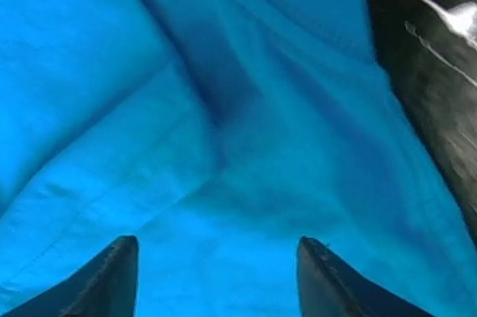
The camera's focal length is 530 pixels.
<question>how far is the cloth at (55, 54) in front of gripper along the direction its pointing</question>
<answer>2.3in</answer>
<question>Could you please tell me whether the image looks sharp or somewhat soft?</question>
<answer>The image looks somewhat soft, with little fine detail visible.</answer>
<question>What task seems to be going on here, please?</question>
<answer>Possibly handling or folding fabric</answer>
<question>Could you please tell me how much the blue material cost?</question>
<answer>I'm sorry, but the photo can't tell us what the blue material cost.</answer>
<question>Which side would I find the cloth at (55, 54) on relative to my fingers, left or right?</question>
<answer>left</answer>
